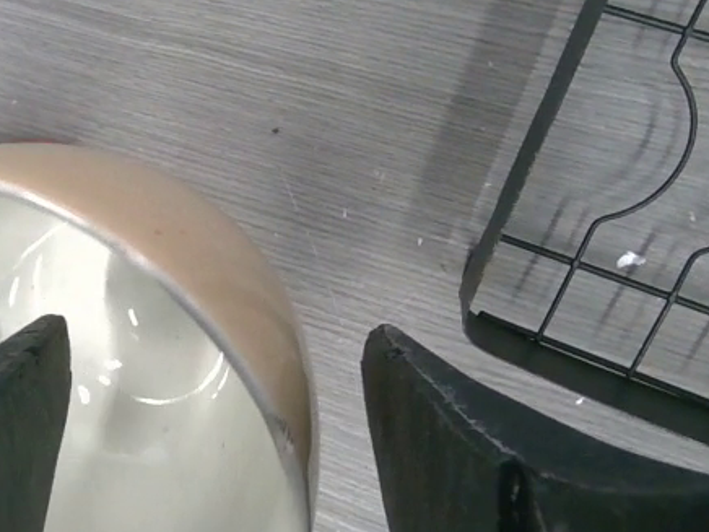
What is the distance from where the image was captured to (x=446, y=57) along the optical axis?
30.0cm

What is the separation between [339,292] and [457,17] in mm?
127

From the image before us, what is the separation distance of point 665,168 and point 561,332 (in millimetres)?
76

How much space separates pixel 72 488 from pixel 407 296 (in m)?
0.184

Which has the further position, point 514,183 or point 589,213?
point 589,213

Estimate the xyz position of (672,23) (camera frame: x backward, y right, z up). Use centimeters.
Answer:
(-27.0, 11.1, 8.6)

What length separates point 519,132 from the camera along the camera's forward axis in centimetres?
30.3

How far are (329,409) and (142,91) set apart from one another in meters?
0.174

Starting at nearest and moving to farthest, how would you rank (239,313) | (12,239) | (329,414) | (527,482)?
1. (527,482)
2. (239,313)
3. (12,239)
4. (329,414)

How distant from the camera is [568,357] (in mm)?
316

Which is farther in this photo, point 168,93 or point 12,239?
point 168,93

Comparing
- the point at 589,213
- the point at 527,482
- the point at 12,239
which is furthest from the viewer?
the point at 589,213

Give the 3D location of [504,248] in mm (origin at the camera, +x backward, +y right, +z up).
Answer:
(-312, 61, 8)

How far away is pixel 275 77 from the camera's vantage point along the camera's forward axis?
31.0 cm

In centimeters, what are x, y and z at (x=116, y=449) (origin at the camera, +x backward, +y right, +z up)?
(-17.1, -6.0, -4.7)

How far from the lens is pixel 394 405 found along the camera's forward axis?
0.126 m

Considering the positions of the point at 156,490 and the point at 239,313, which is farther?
the point at 156,490

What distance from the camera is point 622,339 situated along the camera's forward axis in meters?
0.312

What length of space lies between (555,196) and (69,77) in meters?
0.227

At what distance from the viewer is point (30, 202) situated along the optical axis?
9.7cm

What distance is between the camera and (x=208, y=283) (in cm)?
10.8

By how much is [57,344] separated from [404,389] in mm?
66

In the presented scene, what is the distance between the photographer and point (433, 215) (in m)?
0.312
